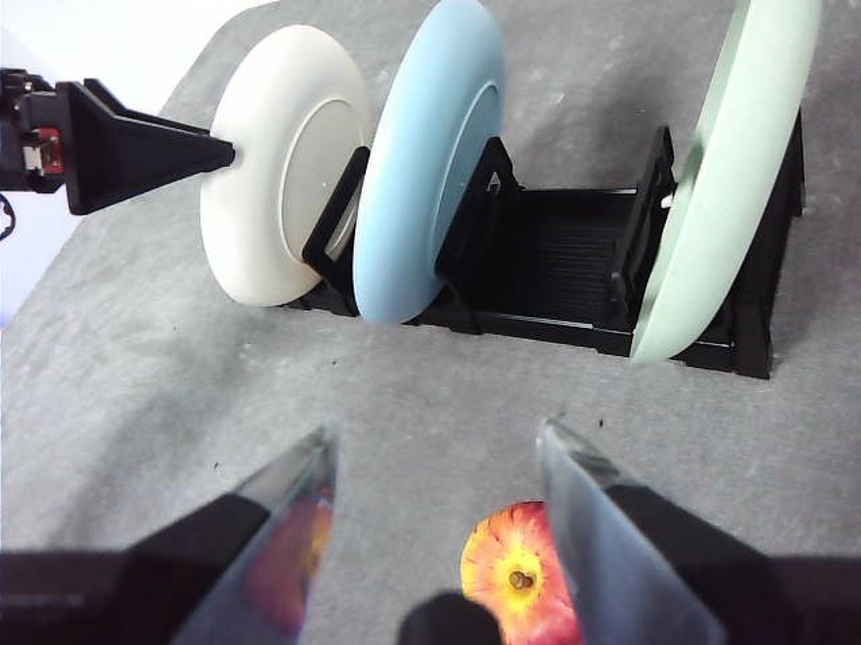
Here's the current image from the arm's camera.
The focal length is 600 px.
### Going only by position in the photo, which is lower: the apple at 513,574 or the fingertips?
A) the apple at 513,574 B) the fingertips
A

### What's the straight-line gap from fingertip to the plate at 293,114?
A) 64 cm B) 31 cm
B

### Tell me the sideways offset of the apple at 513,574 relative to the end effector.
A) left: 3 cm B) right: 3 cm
B

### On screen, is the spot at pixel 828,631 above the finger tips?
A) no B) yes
A

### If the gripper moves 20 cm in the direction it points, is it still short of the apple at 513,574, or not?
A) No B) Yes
A

